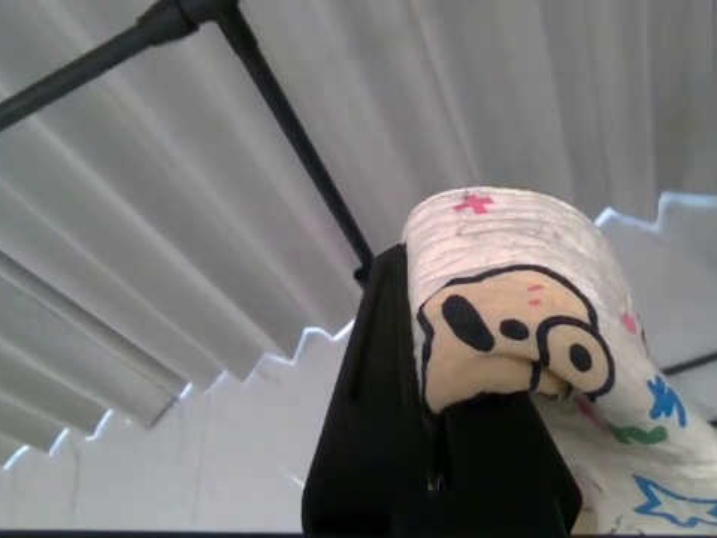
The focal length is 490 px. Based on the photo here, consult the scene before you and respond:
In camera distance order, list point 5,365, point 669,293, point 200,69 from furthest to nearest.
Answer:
point 5,365 > point 669,293 > point 200,69

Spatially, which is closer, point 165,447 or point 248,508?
point 248,508

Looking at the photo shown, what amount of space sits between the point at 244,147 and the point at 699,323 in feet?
3.903

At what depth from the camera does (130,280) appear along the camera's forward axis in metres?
1.337

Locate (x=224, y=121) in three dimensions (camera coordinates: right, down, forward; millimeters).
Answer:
(-303, -335, 1110)

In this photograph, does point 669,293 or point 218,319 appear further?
point 218,319

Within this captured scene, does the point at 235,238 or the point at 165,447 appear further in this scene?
the point at 165,447

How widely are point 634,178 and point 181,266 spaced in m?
1.286

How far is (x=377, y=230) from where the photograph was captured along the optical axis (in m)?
1.391

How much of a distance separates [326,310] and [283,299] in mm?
147

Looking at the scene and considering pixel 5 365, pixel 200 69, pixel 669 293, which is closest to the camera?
pixel 200 69

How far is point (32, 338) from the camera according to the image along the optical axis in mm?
1432

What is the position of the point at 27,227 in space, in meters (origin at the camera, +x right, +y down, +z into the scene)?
(-0.799, -0.099, 1.181)

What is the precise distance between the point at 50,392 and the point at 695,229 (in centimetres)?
205.2

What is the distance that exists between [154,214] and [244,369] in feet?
2.173

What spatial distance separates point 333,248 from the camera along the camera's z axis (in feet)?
4.599

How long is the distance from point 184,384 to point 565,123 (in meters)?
1.457

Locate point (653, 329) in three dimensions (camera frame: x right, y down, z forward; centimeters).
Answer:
(74.4, 15.3, 120.1)

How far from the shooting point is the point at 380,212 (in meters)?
1.355

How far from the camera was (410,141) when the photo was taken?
120.9 centimetres

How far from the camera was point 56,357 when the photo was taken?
4.892ft

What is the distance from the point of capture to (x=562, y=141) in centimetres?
124.9

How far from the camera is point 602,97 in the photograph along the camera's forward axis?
1.183 m
